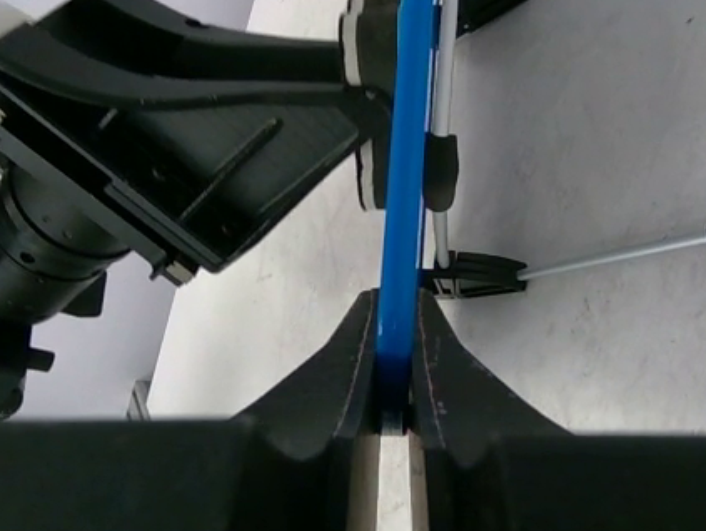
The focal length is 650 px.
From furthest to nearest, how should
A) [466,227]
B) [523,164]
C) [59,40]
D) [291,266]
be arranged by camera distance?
[291,266]
[466,227]
[523,164]
[59,40]

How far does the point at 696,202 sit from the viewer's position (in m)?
0.22

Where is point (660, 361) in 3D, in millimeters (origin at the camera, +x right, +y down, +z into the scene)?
(107, 33, 221)

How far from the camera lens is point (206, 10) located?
766mm

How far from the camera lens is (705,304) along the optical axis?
20.9 centimetres

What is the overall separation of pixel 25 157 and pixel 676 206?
8.74 inches

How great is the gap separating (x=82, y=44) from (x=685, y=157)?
0.721 feet

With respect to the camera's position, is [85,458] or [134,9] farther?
[134,9]

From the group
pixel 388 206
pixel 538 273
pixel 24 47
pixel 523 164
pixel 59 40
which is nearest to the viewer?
pixel 388 206

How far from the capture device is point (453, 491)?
45 mm

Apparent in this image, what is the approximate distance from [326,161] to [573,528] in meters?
0.19

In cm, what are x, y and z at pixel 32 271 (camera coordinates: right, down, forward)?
(-12.8, 0.2, 27.0)

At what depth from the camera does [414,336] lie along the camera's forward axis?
0.365ft

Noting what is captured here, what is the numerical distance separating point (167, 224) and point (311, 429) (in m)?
0.16

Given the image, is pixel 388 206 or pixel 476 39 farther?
pixel 476 39

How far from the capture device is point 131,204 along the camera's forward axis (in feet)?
0.73

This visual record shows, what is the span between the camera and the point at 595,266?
251 millimetres

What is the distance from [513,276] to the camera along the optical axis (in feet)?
0.94

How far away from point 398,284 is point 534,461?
0.254ft

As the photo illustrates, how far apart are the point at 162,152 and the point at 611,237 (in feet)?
0.55

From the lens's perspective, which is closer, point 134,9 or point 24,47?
point 24,47

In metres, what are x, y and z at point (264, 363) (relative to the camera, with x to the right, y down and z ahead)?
(-0.069, 0.076, 0.524)

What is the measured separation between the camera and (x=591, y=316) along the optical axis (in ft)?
0.82
